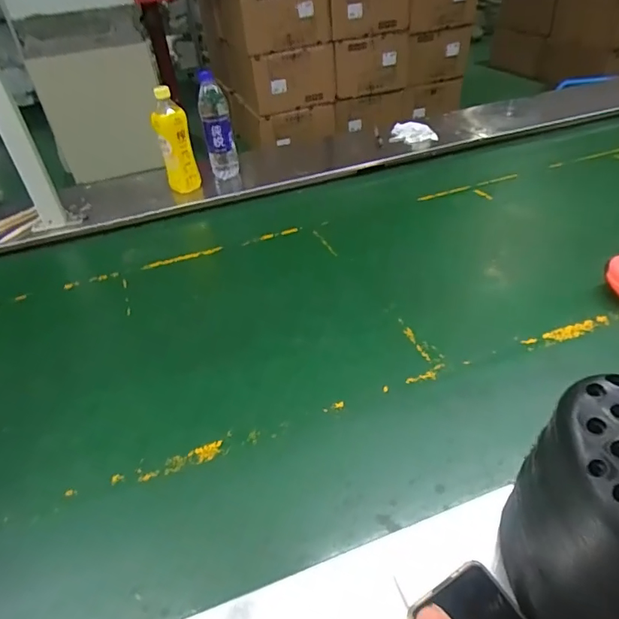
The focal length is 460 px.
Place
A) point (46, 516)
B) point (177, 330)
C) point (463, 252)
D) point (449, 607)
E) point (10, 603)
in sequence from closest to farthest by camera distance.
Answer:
point (449, 607) → point (10, 603) → point (46, 516) → point (177, 330) → point (463, 252)

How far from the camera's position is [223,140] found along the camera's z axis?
111.0 centimetres

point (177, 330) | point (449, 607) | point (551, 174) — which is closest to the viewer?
point (449, 607)

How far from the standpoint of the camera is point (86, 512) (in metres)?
0.49

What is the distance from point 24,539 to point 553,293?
2.514 feet

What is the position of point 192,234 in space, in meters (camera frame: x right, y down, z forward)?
(-0.261, -0.167, 1.041)

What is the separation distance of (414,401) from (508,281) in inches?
12.77

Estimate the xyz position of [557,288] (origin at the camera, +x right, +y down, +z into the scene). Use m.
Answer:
(0.395, -0.033, 0.740)

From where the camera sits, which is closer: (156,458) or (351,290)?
(156,458)

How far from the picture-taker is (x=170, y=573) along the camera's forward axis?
1.389 ft

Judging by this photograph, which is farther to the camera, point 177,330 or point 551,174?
point 551,174

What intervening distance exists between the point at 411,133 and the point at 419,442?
995 mm

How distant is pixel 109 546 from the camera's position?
0.46 meters

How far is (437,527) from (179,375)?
376 millimetres

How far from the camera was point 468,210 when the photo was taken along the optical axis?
0.96m

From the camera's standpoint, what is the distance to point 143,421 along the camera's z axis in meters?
0.57

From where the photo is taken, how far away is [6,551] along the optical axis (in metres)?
0.47

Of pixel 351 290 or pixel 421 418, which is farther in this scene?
pixel 351 290

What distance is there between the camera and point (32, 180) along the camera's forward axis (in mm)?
944

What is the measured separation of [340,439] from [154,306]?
416mm

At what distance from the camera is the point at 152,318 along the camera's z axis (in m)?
0.75

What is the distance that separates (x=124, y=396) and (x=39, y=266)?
51.0 centimetres

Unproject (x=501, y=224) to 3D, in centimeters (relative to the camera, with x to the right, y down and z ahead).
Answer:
(37.7, -16.7, 91.2)
